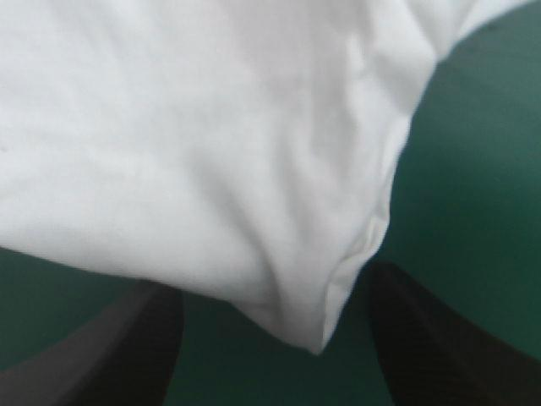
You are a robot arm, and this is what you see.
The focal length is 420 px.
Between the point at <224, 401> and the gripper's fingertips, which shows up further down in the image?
The point at <224, 401> is further down in the image.

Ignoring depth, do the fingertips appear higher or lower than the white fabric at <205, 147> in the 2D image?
In the 2D image, the fingertips appear lower than the white fabric at <205, 147>.

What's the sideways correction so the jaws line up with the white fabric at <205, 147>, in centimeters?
Roughly 1.8 centimeters left.

